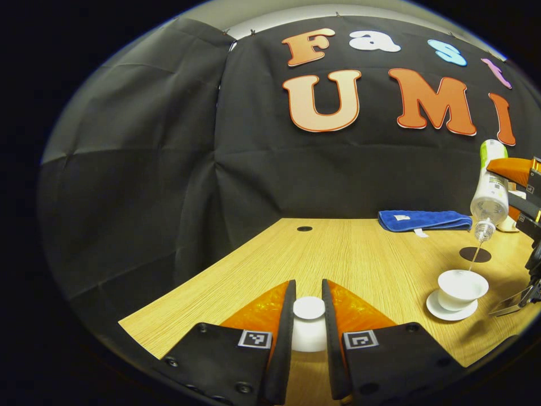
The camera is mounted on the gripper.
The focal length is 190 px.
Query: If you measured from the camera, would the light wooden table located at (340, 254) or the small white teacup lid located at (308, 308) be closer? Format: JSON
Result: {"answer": "small white teacup lid"}
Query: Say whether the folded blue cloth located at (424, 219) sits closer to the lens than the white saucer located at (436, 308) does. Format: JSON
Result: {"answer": false}
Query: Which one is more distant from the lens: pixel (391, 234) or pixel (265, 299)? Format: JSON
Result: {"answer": "pixel (391, 234)"}
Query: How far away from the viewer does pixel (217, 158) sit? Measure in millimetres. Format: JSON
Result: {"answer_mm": 739}
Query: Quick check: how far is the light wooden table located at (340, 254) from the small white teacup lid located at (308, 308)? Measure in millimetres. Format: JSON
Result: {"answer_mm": 354}
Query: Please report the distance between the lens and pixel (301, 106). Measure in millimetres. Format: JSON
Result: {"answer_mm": 642}
